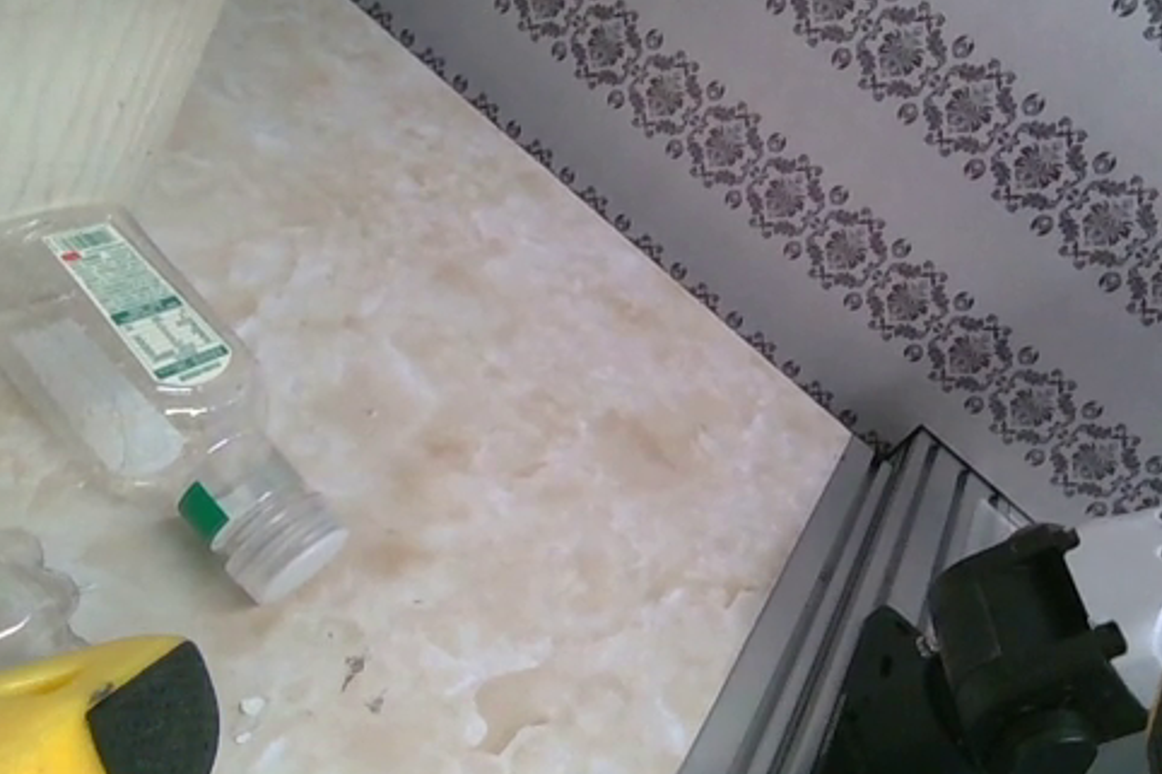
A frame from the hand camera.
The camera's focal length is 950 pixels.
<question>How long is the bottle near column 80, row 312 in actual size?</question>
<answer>Roughly 0.168 meters at its longest.</answer>
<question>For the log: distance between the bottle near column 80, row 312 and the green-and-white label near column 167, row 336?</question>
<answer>About 0.029 meters, straight-line.</answer>
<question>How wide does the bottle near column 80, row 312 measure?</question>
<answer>0.068 meters, roughly.</answer>
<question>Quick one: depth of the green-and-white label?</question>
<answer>I'd say 0.335 meters.</answer>
